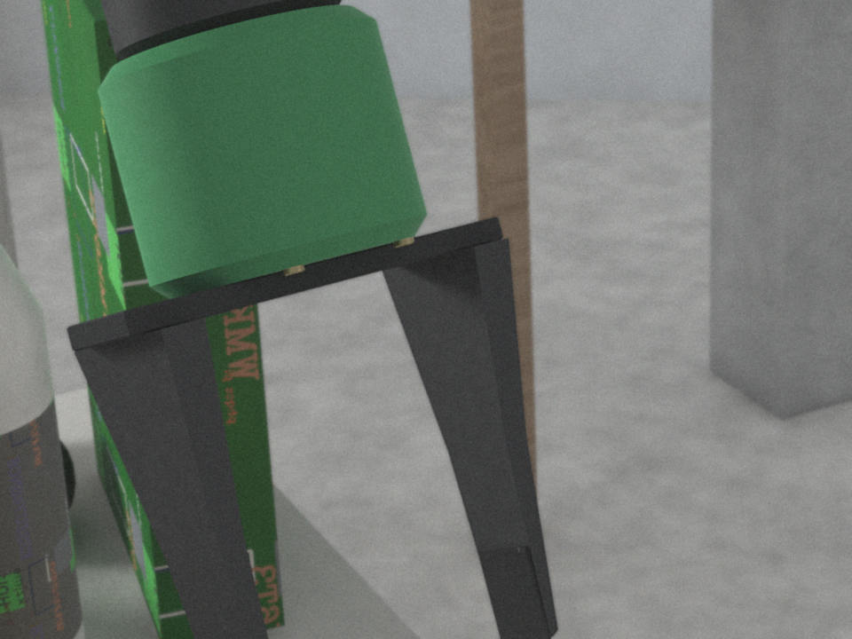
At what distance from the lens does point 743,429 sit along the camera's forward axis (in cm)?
279.5

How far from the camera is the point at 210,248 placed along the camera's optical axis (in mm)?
510

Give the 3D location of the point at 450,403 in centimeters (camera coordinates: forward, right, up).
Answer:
(57.4, 0.6, -2.1)

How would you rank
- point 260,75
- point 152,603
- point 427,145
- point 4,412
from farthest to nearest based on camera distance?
point 427,145, point 152,603, point 4,412, point 260,75

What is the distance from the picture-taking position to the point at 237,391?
998mm

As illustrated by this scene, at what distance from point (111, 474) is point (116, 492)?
14mm

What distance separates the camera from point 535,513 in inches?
22.27

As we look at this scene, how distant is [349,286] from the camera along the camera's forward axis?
127.78 inches

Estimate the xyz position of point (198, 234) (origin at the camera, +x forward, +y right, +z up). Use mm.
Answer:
(511, -51, 19)

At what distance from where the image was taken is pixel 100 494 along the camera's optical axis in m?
1.18

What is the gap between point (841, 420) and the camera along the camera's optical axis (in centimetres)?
280.5

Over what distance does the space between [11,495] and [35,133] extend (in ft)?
9.96

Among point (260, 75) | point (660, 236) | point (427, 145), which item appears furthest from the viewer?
point (427, 145)

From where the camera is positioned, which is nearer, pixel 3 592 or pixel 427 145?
pixel 3 592

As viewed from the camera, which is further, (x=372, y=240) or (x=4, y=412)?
(x=4, y=412)

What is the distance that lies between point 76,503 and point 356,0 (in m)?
2.82

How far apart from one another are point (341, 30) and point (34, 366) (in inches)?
17.15

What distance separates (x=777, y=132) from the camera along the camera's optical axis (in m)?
2.67

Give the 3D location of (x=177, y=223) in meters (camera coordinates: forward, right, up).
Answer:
(0.514, -0.056, 0.022)

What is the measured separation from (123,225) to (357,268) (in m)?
0.43

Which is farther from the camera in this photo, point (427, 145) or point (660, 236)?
point (427, 145)

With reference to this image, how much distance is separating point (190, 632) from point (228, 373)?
0.13m

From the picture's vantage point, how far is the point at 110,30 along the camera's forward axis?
53.2 centimetres
